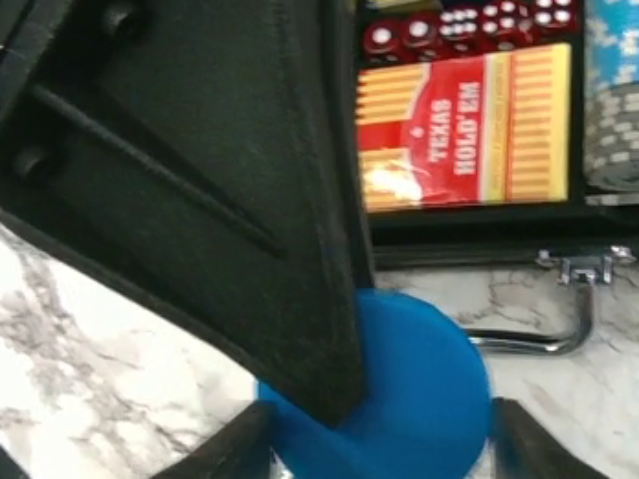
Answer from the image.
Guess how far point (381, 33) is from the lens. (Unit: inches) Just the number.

13.0

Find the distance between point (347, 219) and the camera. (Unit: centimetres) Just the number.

13.7

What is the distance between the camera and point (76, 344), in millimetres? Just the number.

398

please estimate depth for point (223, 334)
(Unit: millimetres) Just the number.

142

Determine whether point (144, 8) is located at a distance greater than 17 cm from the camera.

Nope.

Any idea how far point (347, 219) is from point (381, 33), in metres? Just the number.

0.213

